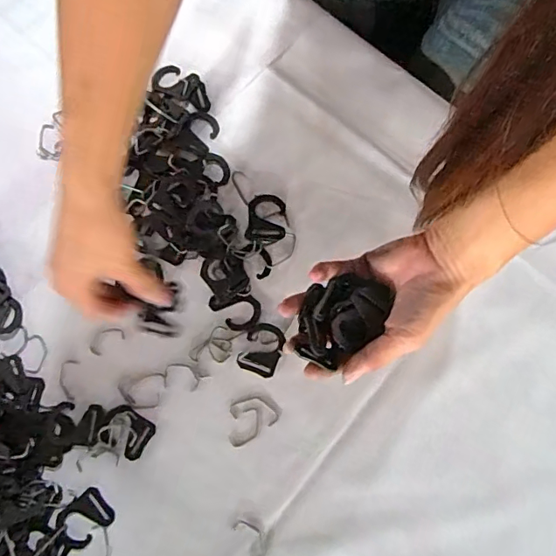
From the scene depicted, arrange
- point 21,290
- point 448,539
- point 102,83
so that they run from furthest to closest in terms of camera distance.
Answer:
point 21,290 → point 448,539 → point 102,83

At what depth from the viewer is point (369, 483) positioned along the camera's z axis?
0.41 meters

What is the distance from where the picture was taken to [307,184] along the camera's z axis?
0.47 meters

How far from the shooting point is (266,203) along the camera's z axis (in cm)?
46.4

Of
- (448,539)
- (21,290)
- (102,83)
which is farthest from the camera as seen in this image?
(21,290)

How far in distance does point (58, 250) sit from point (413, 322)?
0.837 ft

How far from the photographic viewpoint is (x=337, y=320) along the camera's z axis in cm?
35.9

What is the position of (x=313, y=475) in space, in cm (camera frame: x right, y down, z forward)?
(2.9, 16.4, 41.1)

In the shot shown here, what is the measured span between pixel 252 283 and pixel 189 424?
0.435 feet

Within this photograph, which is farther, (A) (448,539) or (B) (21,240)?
(B) (21,240)

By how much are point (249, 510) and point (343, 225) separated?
25.6cm

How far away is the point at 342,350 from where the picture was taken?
35.6cm

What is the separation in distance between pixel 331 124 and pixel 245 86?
96 millimetres

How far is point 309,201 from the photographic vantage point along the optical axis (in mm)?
464

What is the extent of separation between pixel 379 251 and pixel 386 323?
54 millimetres

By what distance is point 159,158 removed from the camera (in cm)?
46.9

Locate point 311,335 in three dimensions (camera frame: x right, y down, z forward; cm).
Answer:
(2.4, 4.1, 35.5)

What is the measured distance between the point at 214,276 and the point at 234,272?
0.02 m

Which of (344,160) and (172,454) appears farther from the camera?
(344,160)

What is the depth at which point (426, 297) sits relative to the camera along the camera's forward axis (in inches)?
13.55

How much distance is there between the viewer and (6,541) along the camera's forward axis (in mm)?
379

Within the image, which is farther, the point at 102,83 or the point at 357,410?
the point at 357,410

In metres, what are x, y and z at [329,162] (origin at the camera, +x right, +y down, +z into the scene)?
(0.049, -0.110, 0.471)
